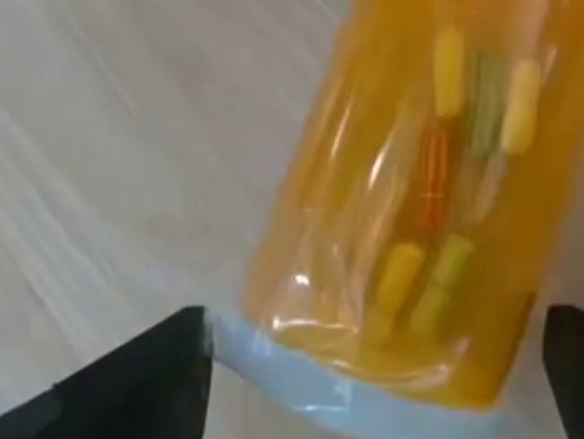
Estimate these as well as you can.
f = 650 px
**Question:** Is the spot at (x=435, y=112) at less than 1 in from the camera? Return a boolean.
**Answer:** false

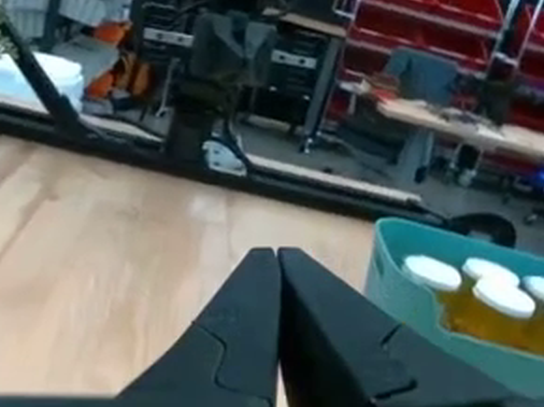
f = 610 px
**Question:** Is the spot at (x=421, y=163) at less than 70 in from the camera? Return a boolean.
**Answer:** false

